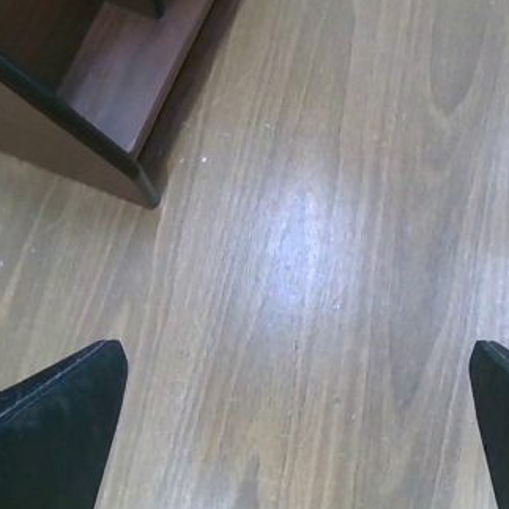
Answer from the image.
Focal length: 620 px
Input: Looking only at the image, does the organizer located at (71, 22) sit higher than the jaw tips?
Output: yes
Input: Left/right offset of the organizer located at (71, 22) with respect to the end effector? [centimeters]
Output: left by 10.5
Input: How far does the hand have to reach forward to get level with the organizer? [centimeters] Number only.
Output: 18.0
